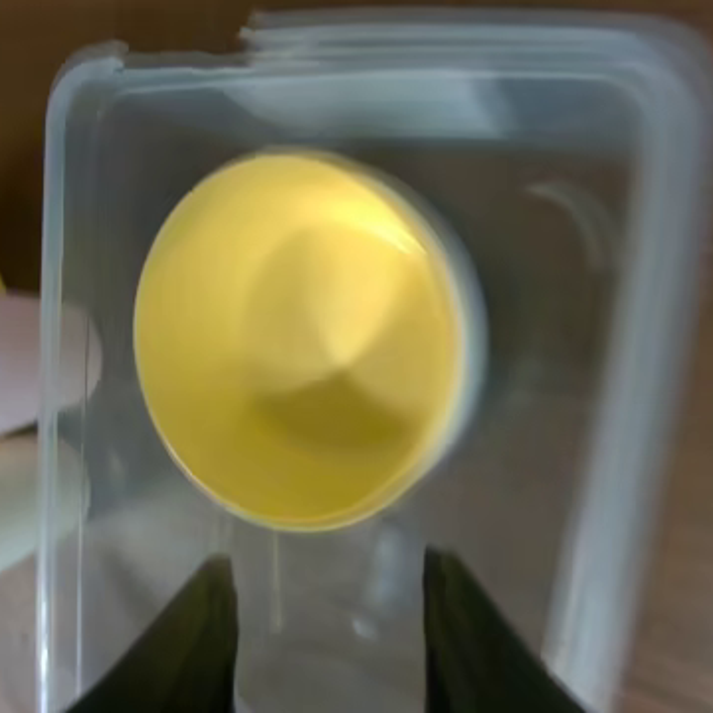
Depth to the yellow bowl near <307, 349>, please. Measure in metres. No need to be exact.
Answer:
0.26 m
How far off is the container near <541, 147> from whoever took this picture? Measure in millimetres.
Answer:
227 mm
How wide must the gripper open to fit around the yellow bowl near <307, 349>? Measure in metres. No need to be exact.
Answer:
0.12 m
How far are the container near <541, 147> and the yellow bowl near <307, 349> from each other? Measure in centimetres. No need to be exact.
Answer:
11 cm
